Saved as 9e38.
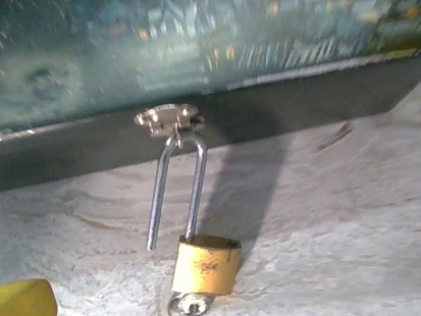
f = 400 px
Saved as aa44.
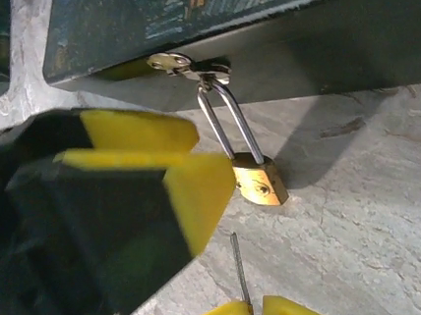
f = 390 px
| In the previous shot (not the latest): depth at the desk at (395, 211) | 20 cm |
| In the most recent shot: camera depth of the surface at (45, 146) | 19 cm |
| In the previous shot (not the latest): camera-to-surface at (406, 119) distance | 21 cm |
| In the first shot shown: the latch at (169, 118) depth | 15 cm |
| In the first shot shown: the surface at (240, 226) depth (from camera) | 21 cm |
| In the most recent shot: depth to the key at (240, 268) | 21 cm |
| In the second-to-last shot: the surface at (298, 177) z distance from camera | 21 cm |
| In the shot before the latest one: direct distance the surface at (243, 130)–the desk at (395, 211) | 9 cm |
